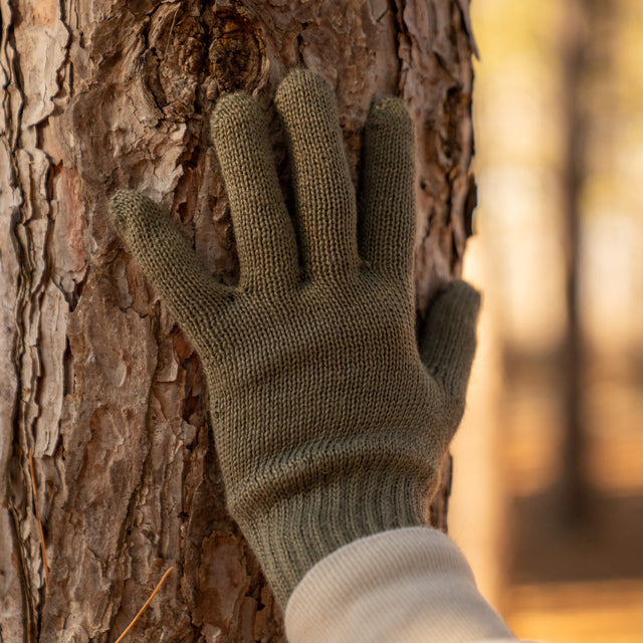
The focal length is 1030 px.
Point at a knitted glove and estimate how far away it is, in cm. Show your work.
Position in the image: (315, 332)
Edge pixels: (283, 82), (340, 545)
Size in the image = sqrt((340 - 283)**2 + (545 - 82)**2) = 466 px
Actual size ~ 20.6 cm
Distance from the camera = focal length * actual size / size in the image = 1030 * 20.6 / 466 = 45.5 cm
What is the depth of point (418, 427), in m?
0.481
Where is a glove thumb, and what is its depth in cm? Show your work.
Position in the image: (451, 342)
Edge pixels: (455, 280), (455, 423)
Size in the image = 423 - 280 = 143 px
Actual size ~ 7.3 cm
Distance from the camera = focal length * actual size / size in the image = 1030 * 7.3 / 143 = 52.6 cm
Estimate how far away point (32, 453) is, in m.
0.472
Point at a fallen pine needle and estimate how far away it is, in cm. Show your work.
Position in the image: (39, 522)
Edge pixels: (29, 449), (47, 591)
Size in the image = sqrt((47 - 29)**2 + (591 - 449)**2) = 143 px
Actual size ~ 6.5 cm
Distance from the camera = focal length * actual size / size in the image = 1030 * 6.5 / 143 = 46.8 cm
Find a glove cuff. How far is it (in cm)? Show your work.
Position in the image: (334, 520)
Edge pixels: (257, 555), (436, 474)
Size in the image = sqrt((436 - 257)**2 + (555 - 474)**2) = 196 px
Actual size ~ 8.5 cm
Distance from the camera = focal length * actual size / size in the image = 1030 * 8.5 / 196 = 44.7 cm
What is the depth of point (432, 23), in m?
0.528
